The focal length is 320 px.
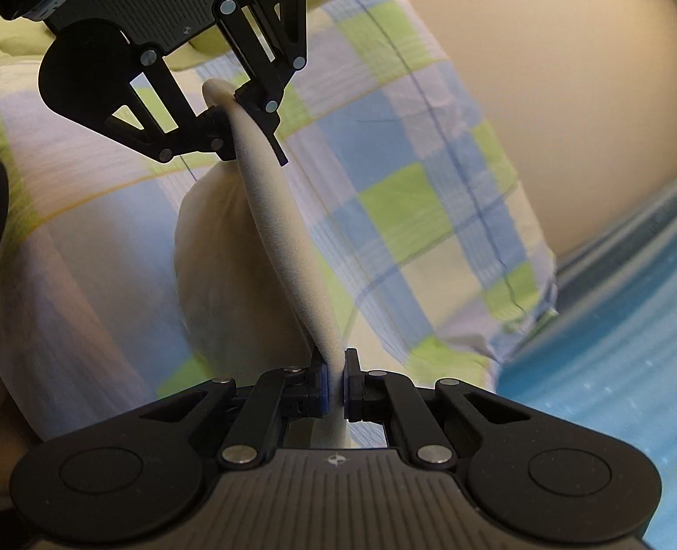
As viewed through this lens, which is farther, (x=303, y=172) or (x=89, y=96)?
(x=303, y=172)

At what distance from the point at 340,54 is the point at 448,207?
385 mm

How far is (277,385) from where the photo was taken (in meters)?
0.084

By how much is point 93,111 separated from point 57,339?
0.172 meters

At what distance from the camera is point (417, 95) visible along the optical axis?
577mm

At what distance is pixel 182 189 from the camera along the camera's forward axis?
1.114 feet

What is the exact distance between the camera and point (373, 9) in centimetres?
50.7

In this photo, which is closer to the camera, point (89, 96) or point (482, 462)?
point (482, 462)

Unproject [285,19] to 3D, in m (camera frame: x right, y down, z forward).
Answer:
(-0.023, -0.113, 0.112)

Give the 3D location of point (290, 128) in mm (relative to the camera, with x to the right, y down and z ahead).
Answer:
(-91, -280, 584)

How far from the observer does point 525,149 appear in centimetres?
87.1

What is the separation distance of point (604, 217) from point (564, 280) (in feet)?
1.254

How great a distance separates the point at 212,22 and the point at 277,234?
9.1cm

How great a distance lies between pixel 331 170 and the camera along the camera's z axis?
2.031 ft

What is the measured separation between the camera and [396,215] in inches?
26.09

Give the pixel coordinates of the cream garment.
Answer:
[278,222]

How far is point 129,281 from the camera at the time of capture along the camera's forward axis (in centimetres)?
23.0

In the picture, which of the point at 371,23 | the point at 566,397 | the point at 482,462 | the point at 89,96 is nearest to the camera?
the point at 482,462
